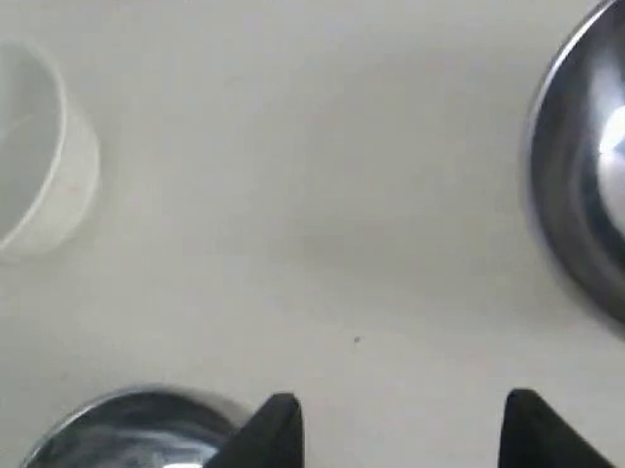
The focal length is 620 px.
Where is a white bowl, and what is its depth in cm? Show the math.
Pixel: (52, 216)
Opposite edges: (49, 62), (49, 249)
Size in pixels = 249 − 62 = 187 px
True size ≈ 10.1 cm
Distance = focal length × true size / size in pixels = 620 × 10.1 / 187 = 33.5 cm
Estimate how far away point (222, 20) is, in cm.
34.9
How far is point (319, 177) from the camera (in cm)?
30.6
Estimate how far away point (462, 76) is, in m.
0.291
